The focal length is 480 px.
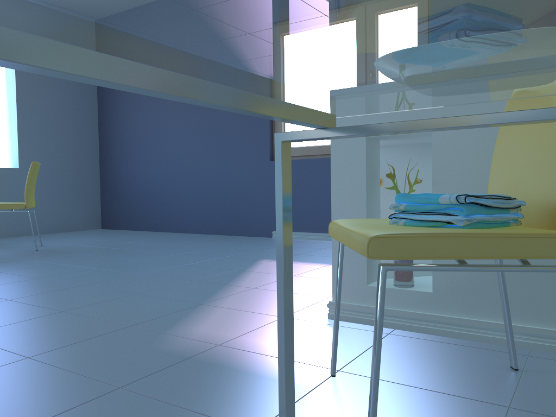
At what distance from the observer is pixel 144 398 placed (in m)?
1.06

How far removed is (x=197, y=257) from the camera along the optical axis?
3.25m

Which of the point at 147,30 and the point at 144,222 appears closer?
the point at 147,30

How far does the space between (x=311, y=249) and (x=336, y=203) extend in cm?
195

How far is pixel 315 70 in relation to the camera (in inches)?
19.5

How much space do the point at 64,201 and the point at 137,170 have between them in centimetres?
90

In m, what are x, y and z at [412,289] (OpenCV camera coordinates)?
(0.43, 0.26, 1.54)

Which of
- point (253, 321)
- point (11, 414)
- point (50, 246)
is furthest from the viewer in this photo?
point (50, 246)

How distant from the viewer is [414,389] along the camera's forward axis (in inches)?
42.8

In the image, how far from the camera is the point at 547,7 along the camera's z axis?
330 mm

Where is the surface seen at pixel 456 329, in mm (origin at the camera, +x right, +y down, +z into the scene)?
(535, 361, 1440)

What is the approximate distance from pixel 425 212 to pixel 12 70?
525cm

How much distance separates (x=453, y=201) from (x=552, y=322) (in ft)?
2.30

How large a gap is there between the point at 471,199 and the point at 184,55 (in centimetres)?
63

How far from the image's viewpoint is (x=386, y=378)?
45.2 inches

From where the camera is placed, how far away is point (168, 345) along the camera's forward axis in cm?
142

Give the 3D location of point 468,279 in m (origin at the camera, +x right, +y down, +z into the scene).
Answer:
(0.56, 0.21, 1.43)

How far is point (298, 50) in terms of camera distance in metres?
0.42

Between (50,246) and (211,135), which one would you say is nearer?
(50,246)

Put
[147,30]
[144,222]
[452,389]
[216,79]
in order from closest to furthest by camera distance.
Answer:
[147,30]
[216,79]
[452,389]
[144,222]

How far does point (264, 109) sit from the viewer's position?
0.63m

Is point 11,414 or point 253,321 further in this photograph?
point 253,321

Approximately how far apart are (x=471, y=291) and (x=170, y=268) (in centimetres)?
184
